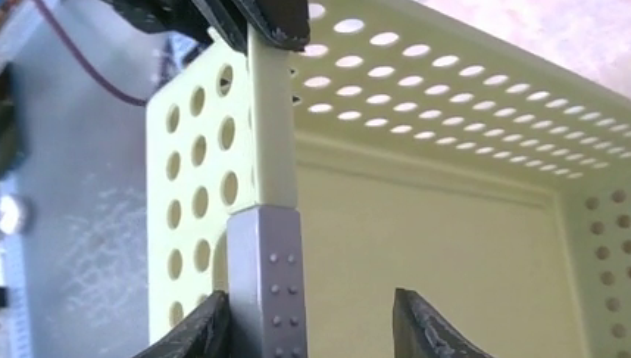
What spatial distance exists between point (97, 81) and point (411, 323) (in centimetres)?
71.3

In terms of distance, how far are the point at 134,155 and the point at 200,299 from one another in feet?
1.796

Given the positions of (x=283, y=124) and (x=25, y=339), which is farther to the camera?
(x=25, y=339)

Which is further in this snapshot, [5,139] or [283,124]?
[5,139]

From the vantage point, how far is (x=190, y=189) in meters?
0.175

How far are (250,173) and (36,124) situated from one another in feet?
2.658

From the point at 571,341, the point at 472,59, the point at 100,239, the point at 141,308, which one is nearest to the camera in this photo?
the point at 472,59

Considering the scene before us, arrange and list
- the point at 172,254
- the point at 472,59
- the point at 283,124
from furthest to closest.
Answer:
1. the point at 472,59
2. the point at 172,254
3. the point at 283,124

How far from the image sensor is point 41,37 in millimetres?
894

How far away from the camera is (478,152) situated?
0.275 metres

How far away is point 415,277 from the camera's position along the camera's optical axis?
24.4 centimetres

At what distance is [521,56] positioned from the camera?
0.724 feet

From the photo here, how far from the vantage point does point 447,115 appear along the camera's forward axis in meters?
0.239

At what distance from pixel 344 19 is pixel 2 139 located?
0.875 metres

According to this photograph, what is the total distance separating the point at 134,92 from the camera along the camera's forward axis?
2.325 ft

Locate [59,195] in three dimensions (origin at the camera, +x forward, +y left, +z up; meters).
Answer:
(0.778, 0.310, -0.020)

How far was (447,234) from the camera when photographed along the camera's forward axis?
268 mm

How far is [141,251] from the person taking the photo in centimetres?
64.5

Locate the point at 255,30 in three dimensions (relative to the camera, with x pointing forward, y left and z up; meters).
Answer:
(0.141, 0.013, 0.032)

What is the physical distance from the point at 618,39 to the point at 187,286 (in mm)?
321

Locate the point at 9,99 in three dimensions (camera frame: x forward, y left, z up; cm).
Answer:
(93.2, 44.0, 11.3)

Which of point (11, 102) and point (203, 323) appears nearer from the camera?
point (203, 323)

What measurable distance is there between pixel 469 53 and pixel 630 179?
0.177 m
